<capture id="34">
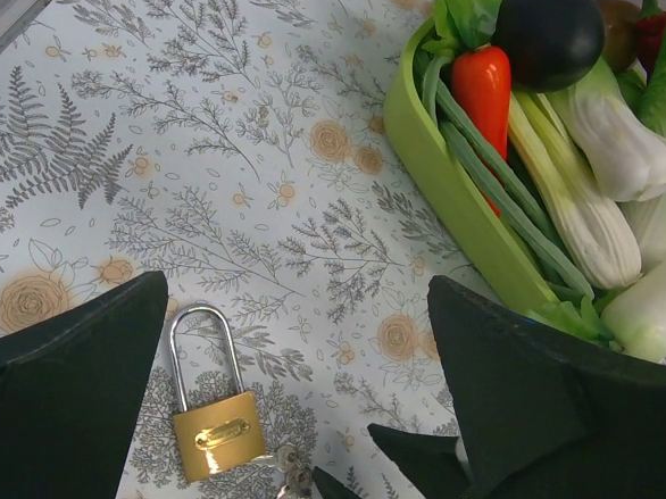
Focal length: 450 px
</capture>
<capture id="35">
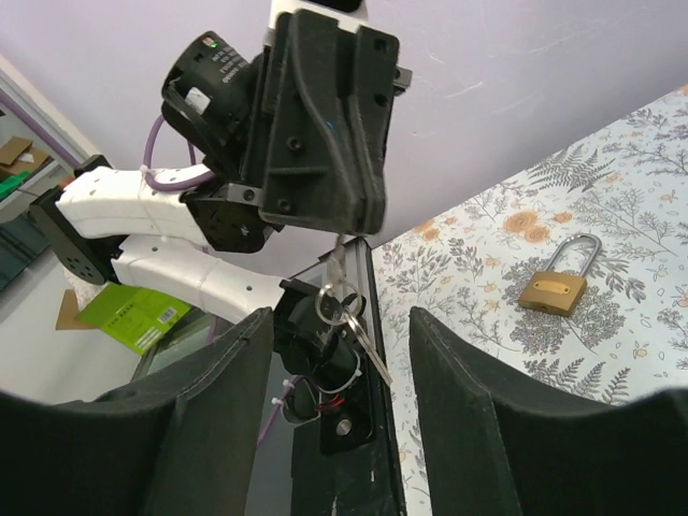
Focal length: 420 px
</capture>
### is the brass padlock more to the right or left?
Right.

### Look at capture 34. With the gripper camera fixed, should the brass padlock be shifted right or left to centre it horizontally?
Right.

